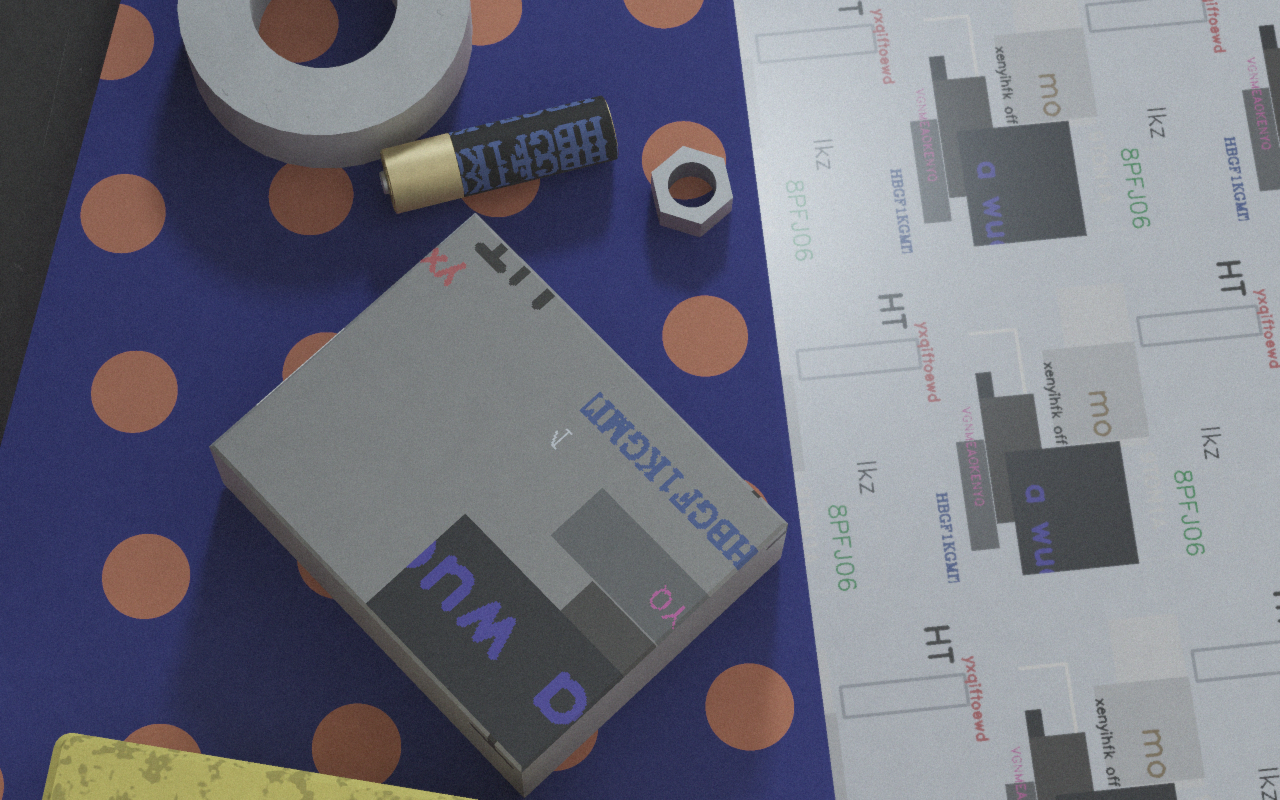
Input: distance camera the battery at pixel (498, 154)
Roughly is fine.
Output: Around 692 millimetres
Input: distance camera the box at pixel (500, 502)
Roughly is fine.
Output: Around 653 millimetres
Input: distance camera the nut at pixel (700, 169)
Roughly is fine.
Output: Around 701 millimetres
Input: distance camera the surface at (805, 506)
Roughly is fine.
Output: Around 1465 millimetres
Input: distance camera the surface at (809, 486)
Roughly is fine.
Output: Around 1468 millimetres
